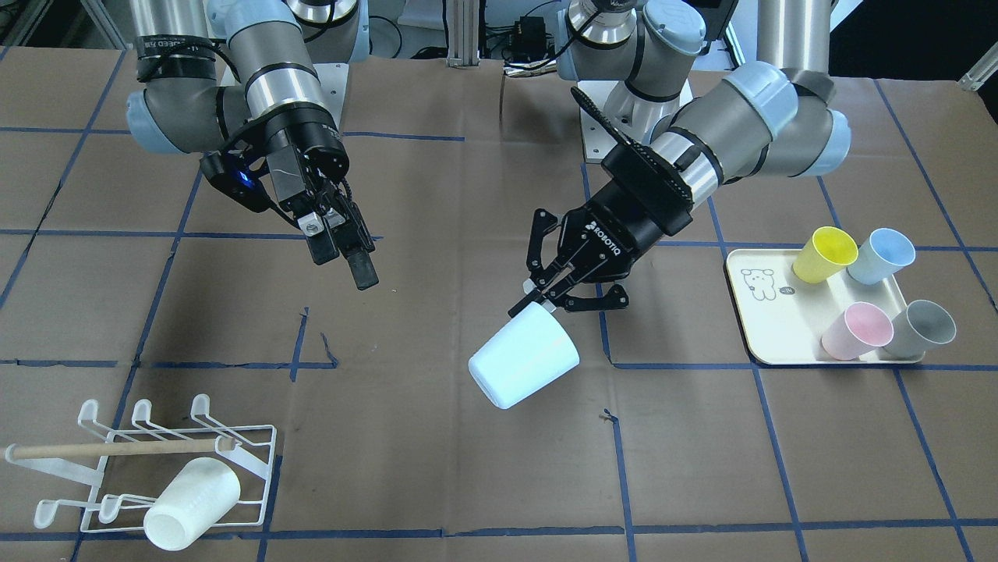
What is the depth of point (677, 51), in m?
0.935
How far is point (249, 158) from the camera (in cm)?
54.6
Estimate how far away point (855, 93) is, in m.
1.221
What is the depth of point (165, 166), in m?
1.027
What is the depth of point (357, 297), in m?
0.907
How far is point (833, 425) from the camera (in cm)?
83.5
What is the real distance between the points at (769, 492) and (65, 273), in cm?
116.0
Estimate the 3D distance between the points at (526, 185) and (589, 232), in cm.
54.3
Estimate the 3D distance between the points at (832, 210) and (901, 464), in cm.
47.5
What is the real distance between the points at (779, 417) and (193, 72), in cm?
92.4
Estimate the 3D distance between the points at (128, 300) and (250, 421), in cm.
30.6
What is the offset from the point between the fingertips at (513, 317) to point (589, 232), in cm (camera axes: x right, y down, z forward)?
7.3, -8.1, -0.7
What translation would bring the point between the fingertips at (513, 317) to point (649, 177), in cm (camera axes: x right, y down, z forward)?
10.9, -11.8, -8.4
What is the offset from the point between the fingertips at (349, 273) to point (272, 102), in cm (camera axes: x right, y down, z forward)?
-7.9, -16.5, 1.6
